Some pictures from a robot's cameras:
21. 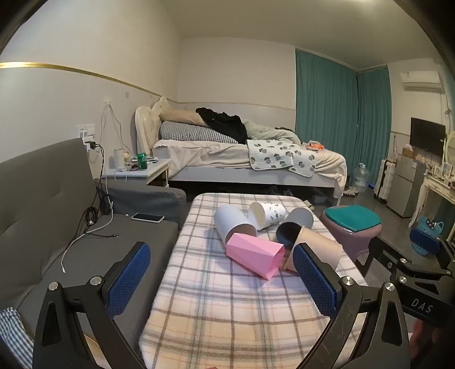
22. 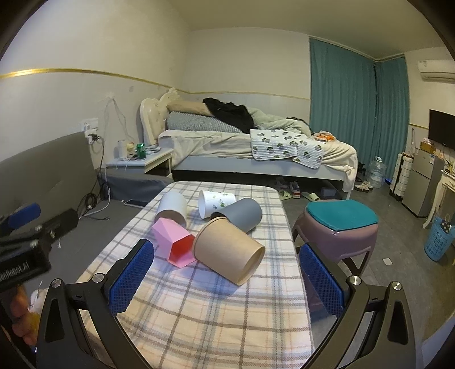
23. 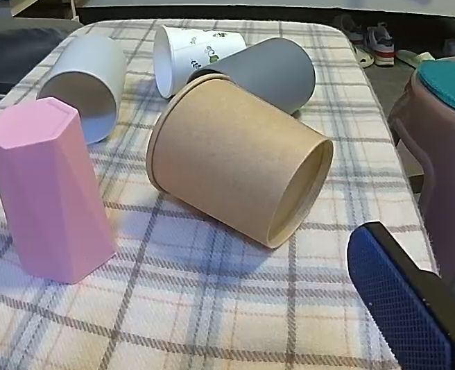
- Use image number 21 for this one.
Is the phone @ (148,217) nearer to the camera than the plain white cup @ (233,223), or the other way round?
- the plain white cup
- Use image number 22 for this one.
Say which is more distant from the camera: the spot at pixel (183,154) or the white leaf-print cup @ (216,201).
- the spot at pixel (183,154)
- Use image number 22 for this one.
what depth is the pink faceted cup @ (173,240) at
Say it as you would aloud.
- twenty-six centimetres
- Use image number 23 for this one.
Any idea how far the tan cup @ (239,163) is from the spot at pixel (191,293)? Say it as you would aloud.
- eight centimetres
